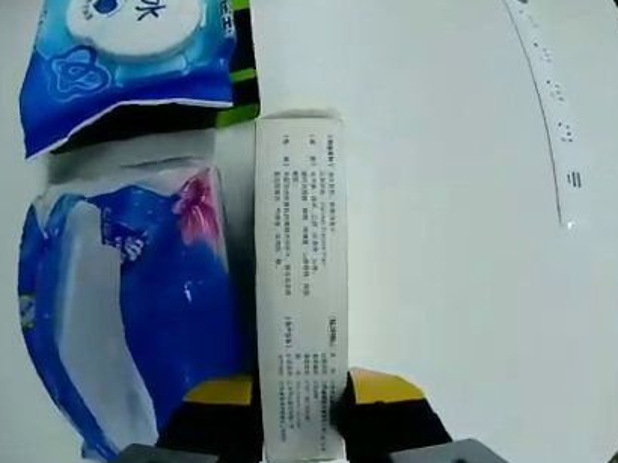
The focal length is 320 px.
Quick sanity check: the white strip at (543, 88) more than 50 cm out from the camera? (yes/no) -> no
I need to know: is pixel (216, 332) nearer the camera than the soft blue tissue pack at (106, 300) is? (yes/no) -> no
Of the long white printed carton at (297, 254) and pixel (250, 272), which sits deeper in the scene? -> pixel (250, 272)
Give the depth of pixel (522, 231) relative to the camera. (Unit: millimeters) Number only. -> 187
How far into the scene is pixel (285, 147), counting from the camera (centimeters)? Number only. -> 9.5
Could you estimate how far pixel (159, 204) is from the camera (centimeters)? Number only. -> 10.4
